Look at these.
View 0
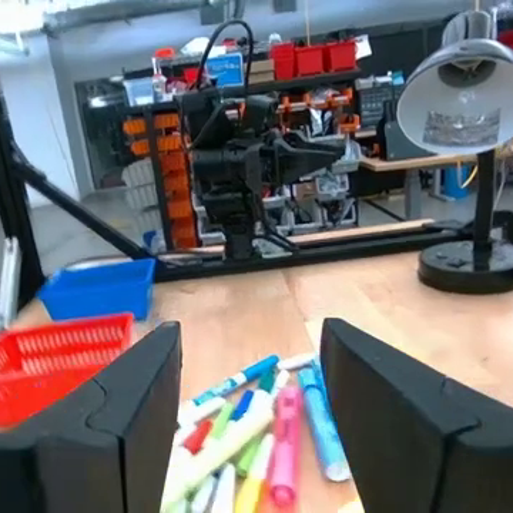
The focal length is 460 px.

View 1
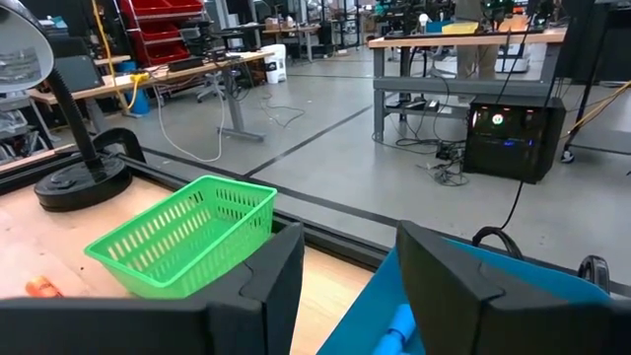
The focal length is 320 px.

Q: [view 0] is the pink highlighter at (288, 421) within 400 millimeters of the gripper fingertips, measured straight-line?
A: yes
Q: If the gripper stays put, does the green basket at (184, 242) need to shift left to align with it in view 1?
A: no
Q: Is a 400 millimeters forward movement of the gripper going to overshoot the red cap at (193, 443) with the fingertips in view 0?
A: yes
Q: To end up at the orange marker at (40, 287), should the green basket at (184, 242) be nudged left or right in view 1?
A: left
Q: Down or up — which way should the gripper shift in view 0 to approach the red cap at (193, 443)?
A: down
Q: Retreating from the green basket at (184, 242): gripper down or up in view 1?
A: up
